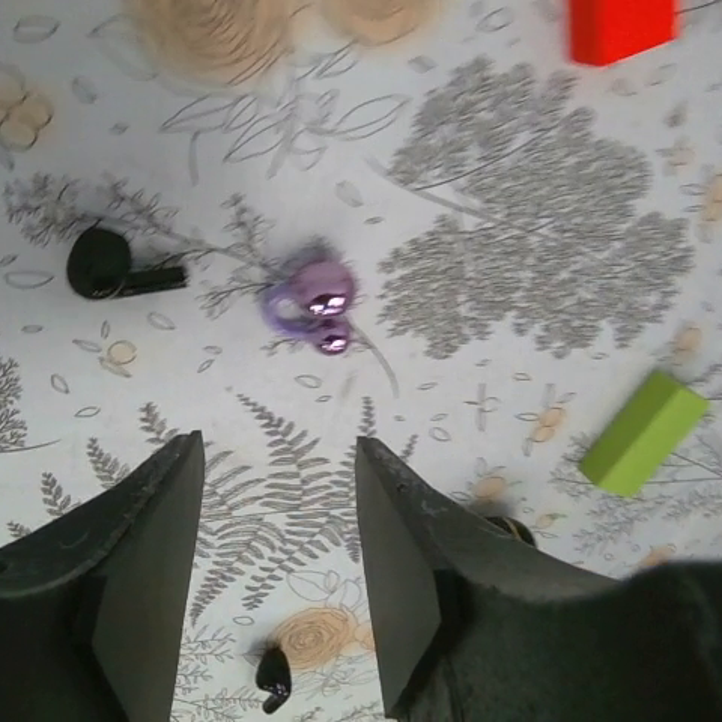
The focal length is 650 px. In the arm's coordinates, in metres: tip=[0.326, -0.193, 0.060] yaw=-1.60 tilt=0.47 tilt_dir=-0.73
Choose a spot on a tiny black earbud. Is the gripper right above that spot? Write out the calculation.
Tiny black earbud: at (103, 277)
Spot straight below the gripper: (225, 351)
Offset right in the image: about -0.032 m
Offset up in the image: about 0.031 m
Image right, in the arm's axes = (cos(yaw), sin(yaw)) = (cos(-1.60), sin(-1.60)) = (-0.029, -1.000)
Image up, in the arm's axes = (-sin(yaw), cos(yaw)) = (1.000, -0.029)
Move = offset right * image right + offset up * image up = -0.032 * (-0.029, -1.000) + 0.031 * (1.000, -0.029) = (0.032, 0.031) m
Target = tip + move = (0.326, -0.193) + (0.032, 0.031) = (0.358, -0.162) m
Length of the move = sqrt(0.032^2 + 0.031^2) = 0.045 m
Lined up (within 0.02 m)? 0.045 >= 0.02, so no
